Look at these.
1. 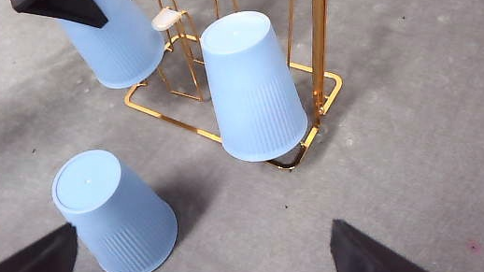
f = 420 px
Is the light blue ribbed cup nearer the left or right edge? Left.
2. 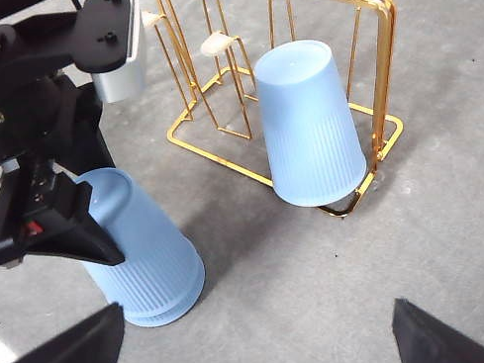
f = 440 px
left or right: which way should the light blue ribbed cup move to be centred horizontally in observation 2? Left.
